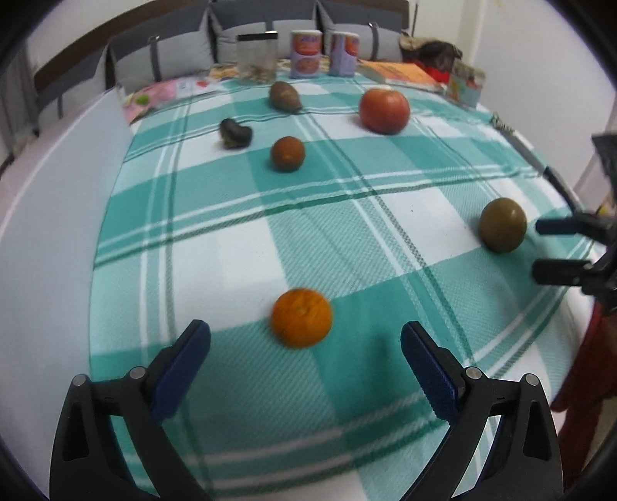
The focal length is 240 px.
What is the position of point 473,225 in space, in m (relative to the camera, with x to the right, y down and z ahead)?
(0.158, -0.028, 0.183)

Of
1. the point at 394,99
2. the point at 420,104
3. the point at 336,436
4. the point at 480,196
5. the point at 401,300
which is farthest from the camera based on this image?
the point at 420,104

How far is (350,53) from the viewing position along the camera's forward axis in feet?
1.261

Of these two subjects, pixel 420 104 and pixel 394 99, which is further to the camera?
pixel 420 104

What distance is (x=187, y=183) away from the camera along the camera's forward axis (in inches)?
7.97

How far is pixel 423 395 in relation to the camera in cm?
10.6

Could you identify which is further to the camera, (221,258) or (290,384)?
(221,258)

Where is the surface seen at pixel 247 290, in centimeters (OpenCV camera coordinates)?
(-3.6, 2.2, 14.4)

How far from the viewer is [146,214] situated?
0.181 m

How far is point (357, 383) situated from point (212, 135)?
0.301 metres

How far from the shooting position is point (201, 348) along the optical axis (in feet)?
0.321

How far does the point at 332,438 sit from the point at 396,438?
35 mm

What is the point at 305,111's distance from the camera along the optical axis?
29.5cm

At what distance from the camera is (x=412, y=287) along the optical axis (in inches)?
5.75

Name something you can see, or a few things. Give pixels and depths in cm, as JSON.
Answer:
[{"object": "cloth", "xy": [239, 247], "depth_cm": 16.2}, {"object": "orange", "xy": [302, 318], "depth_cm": 11.2}]

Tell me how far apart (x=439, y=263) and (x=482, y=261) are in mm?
50

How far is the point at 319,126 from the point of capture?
0.266 m

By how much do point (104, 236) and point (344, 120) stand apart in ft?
1.039
